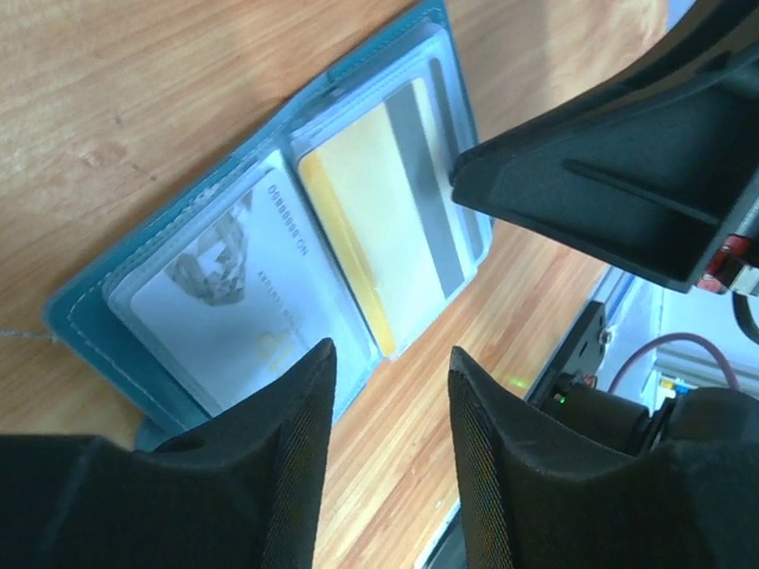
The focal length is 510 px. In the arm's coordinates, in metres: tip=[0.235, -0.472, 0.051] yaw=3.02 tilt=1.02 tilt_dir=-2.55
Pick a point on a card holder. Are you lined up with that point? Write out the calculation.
Card holder: pixel (316, 245)
Where the gripper would land if lowered vertically: (319, 328)
Error right in the picture ~ -0.002 m
Error up in the picture ~ 0.028 m
Picture right, in the arm's axes = (cos(yaw), sin(yaw)) = (cos(3.02), sin(3.02)) = (-0.993, 0.121)
Picture up, in the arm's axes = (-sin(yaw), cos(yaw)) = (-0.121, -0.993)
Move = error right * picture right + error up * picture up = -0.002 * (-0.993, 0.121) + 0.028 * (-0.121, -0.993) = (-0.001, -0.028) m
Goal = tip + move = (0.235, -0.472) + (-0.001, -0.028) = (0.234, -0.500) m
Length of the move = sqrt((-0.001)**2 + (-0.028)**2) = 0.028 m
Lined up (within 0.02 m)? 0.028 >= 0.02, so no
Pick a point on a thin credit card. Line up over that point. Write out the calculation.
Thin credit card: pixel (375, 171)
Where the gripper would land if lowered vertically: (319, 328)
Error right in the picture ~ 0.018 m
Error up in the picture ~ 0.051 m
Picture right, in the arm's axes = (cos(yaw), sin(yaw)) = (cos(3.02), sin(3.02)) = (-0.993, 0.121)
Picture up, in the arm's axes = (-sin(yaw), cos(yaw)) = (-0.121, -0.993)
Move = error right * picture right + error up * picture up = 0.018 * (-0.993, 0.121) + 0.051 * (-0.121, -0.993) = (-0.024, -0.048) m
Goal = tip + move = (0.235, -0.472) + (-0.024, -0.048) = (0.211, -0.520) m
Length of the move = sqrt((-0.024)**2 + (-0.048)**2) = 0.054 m
Lined up already (within 0.02 m)? 0.054 >= 0.02, so no
